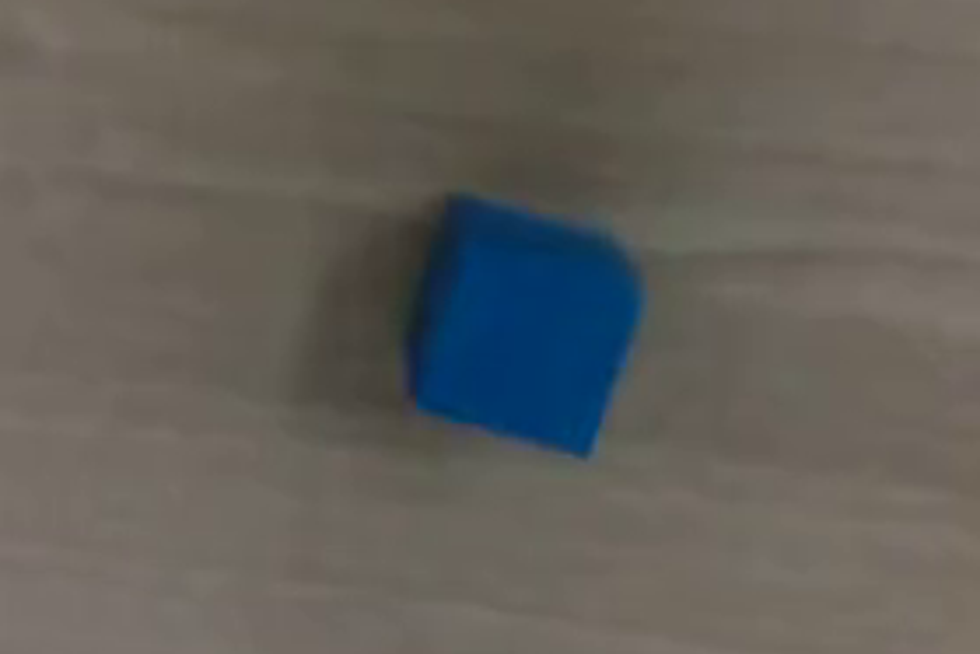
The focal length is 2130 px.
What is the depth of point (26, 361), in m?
0.313
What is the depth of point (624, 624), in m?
0.320
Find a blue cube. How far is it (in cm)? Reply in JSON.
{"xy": [530, 302], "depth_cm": 28.3}
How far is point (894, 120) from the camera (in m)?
0.304
